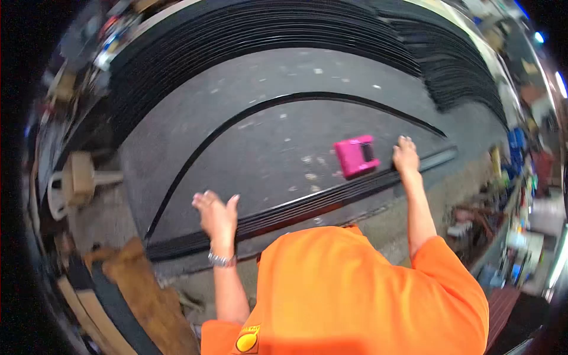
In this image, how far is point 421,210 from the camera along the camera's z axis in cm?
38.3

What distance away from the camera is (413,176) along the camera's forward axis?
42.7 cm

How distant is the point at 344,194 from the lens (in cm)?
50.8

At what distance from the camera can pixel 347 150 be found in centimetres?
47.9

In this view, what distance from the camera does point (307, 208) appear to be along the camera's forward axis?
49.4 cm

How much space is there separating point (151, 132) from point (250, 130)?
1.052ft

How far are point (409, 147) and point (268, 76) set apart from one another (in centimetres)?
48.9

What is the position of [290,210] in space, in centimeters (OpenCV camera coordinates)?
(-2.8, 7.5, 49.0)

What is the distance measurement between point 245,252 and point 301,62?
59.2 centimetres

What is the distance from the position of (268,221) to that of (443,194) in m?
1.94

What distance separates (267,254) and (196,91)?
51.1cm

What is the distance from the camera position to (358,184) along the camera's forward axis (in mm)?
514

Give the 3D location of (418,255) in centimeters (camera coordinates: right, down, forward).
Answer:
(25.0, 15.4, 30.5)

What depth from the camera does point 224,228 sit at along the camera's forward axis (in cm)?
37.2

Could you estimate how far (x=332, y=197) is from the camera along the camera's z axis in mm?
505

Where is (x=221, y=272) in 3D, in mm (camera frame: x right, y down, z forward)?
(-170, 193, 332)

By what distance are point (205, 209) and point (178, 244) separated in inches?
6.75

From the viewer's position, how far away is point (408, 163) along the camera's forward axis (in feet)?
1.48
